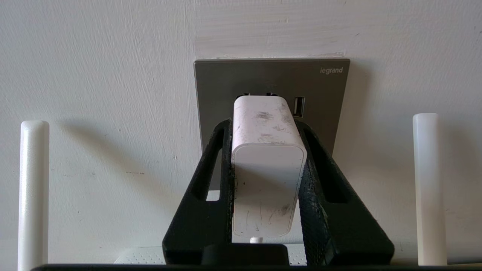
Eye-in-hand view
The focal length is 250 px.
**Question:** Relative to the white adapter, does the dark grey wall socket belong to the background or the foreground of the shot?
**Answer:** the background

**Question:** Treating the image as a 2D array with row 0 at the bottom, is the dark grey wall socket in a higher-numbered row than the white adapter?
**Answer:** yes

